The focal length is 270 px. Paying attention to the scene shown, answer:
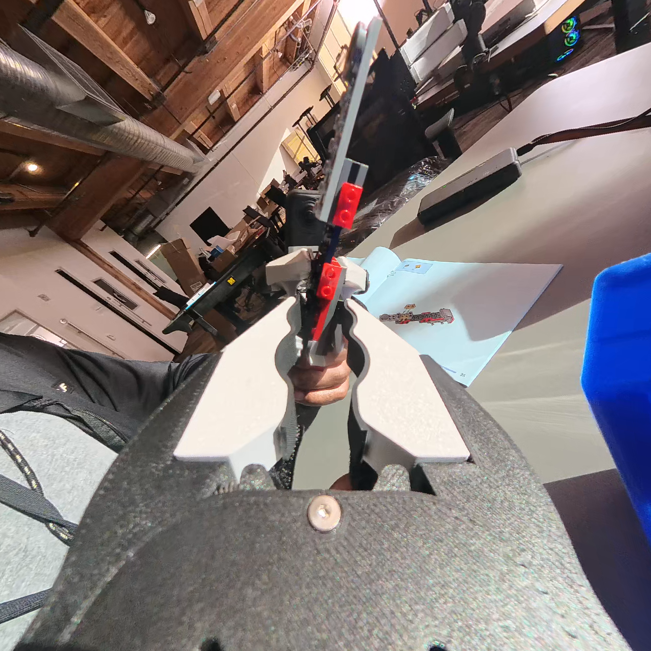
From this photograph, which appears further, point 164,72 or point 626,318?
point 164,72

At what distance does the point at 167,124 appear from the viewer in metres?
4.621

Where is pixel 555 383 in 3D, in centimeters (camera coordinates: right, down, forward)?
(13.9, 3.5, 16.5)

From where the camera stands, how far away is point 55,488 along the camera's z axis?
0.229 m

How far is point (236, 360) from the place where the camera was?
0.091 metres

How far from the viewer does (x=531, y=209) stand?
0.284 m

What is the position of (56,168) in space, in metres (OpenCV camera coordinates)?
(-4.249, -2.479, 4.308)

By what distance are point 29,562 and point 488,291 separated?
1.339 ft

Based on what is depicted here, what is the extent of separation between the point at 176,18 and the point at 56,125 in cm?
297.8

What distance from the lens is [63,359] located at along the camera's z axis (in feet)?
1.077

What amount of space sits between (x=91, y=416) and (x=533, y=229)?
0.496 m

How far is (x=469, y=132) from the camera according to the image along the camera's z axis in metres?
3.046

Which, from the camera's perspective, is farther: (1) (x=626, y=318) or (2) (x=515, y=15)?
(2) (x=515, y=15)

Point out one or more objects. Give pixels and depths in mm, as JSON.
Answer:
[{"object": "open instruction booklet", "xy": [458, 303], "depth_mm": 262}, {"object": "black box", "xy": [468, 192], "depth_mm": 363}]

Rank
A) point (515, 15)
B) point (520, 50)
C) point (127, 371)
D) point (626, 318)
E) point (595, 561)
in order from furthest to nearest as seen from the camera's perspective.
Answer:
point (515, 15)
point (520, 50)
point (127, 371)
point (595, 561)
point (626, 318)

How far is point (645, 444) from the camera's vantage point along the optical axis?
0.297 ft

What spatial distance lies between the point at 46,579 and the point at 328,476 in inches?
8.13

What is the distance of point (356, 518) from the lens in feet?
0.164
